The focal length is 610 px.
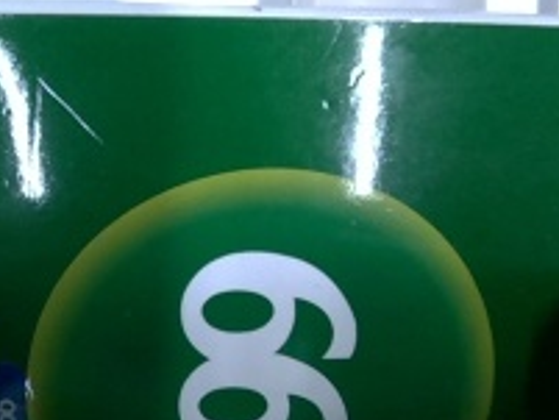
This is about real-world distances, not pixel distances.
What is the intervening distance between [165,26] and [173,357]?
1.49 inches

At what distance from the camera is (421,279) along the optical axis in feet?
0.24

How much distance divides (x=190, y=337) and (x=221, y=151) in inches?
0.87

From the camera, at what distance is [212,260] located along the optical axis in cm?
6.9

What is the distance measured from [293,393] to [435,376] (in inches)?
0.68

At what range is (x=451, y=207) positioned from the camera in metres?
0.07

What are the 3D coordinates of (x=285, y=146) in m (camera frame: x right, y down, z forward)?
(0.000, -0.007, 0.068)

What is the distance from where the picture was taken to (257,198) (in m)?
0.07

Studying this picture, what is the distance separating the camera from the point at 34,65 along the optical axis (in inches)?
2.42

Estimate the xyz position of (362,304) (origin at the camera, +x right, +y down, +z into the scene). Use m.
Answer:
(0.009, 0.011, 0.073)

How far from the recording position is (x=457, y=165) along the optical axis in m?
0.07

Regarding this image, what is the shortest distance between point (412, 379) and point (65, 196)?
47mm

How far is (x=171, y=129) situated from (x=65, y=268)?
0.066ft

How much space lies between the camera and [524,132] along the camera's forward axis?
72mm

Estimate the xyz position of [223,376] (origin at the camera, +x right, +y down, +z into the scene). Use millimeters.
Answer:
(-7, 20, 72)

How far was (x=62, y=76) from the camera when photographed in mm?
62

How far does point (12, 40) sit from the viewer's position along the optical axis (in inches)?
2.38

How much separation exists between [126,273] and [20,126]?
20 millimetres
